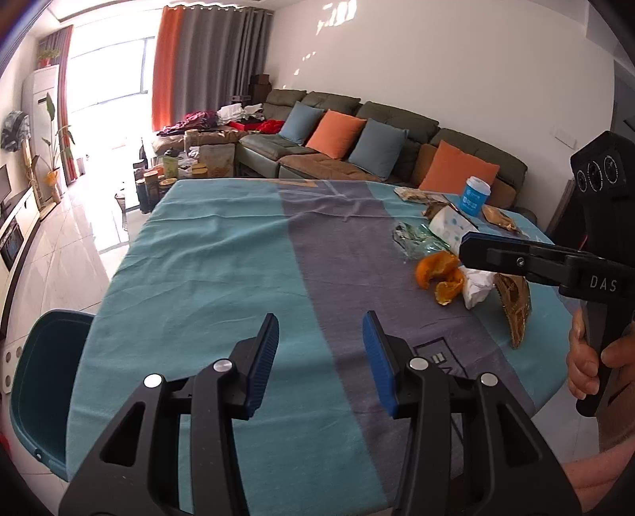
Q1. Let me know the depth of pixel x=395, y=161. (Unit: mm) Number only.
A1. 1481

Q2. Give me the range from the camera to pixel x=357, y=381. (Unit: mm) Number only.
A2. 149

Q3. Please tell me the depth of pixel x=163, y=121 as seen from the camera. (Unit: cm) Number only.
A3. 243.4

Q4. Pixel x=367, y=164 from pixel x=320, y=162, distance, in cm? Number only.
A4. 32.5

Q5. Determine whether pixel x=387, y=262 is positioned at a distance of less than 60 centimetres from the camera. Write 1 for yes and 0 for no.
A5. 1

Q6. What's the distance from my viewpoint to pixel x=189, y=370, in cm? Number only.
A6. 13.1

